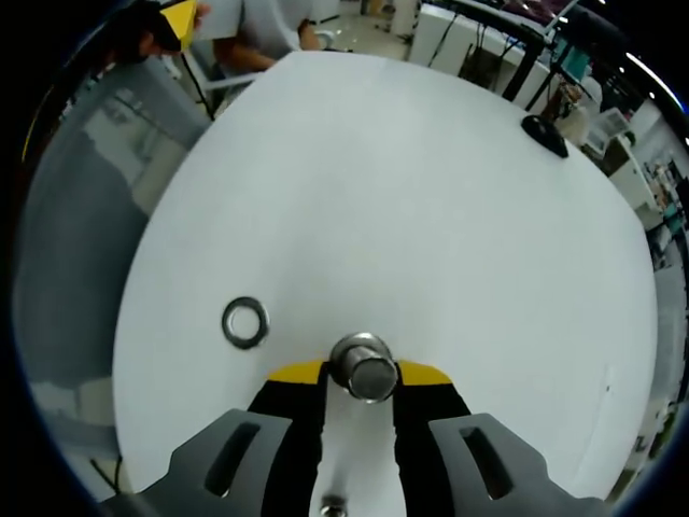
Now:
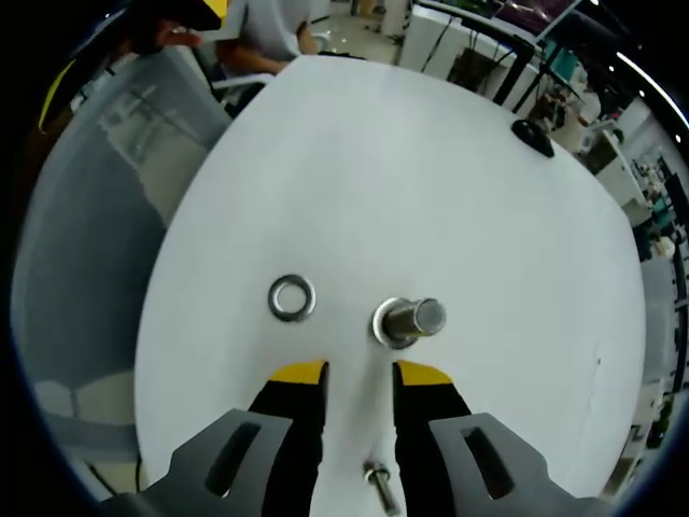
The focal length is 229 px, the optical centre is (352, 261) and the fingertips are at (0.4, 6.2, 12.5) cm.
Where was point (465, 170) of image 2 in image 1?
[467, 171]
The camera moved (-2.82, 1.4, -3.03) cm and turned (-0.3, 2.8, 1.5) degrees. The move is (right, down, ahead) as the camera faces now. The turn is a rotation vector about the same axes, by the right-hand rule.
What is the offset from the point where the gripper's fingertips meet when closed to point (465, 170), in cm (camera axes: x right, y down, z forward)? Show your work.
Same point in image 1: (467, 171)
Lens distortion: too large to triangulate
Estimated depth: about 22.3 cm
Right of the camera: about 12.9 cm
Down from the camera: about -10.4 cm
From the fingertips = (right, down, depth) - fingertips = (12.9, -10.4, 22.3) - (0.4, 6.2, 12.5) = (12.5, -16.6, 9.8) cm
Is that point where the fingertips would close? no
